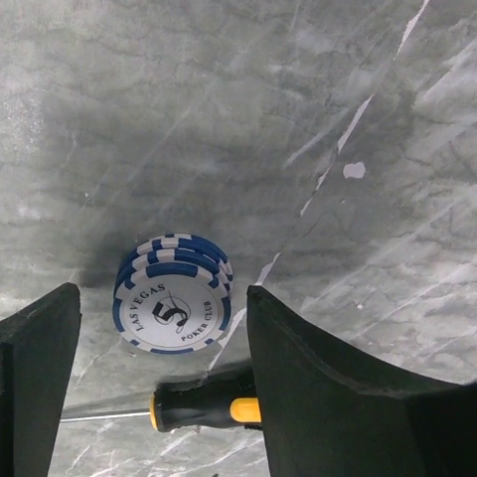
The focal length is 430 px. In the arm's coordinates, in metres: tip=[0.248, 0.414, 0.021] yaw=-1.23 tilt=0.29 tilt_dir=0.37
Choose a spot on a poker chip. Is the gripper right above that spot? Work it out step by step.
Poker chip: pixel (171, 310)
Where the gripper would land: (161, 290)
Gap right in the image ≈ 0.004 m
Gap up in the image ≈ 0.004 m
Image right, in the arm's axes = (cos(yaw), sin(yaw)) = (cos(-1.23), sin(-1.23)) = (0.334, -0.942)
Image up, in the arm's axes = (-sin(yaw), cos(yaw)) = (0.942, 0.334)
Move = gap right * image right + gap up * image up = 0.004 * (0.334, -0.942) + 0.004 * (0.942, 0.334) = (0.005, -0.002) m
New position = tip + move = (0.248, 0.414) + (0.005, -0.002) = (0.253, 0.412) m
Length of the move = sqrt(0.005^2 + (-0.002)^2) = 0.005 m
Lined up (within 0.02 m)? 0.005 < 0.02, so yes
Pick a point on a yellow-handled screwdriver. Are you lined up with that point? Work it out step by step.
Yellow-handled screwdriver: pixel (212, 402)
Where the gripper would land: (161, 290)
Gap right in the image ≈ 0.020 m
Gap up in the image ≈ -0.057 m
Image right, in the arm's axes = (cos(yaw), sin(yaw)) = (cos(-1.23), sin(-1.23)) = (0.334, -0.942)
Image up, in the arm's axes = (-sin(yaw), cos(yaw)) = (0.942, 0.334)
Move = gap right * image right + gap up * image up = 0.020 * (0.334, -0.942) + (-0.057) * (0.942, 0.334) = (-0.047, -0.038) m
New position = tip + move = (0.248, 0.414) + (-0.047, -0.038) = (0.201, 0.376) m
Length of the move = sqrt((-0.047)^2 + (-0.038)^2) = 0.060 m
Lined up (within 0.02 m)? 0.060 >= 0.02, so no
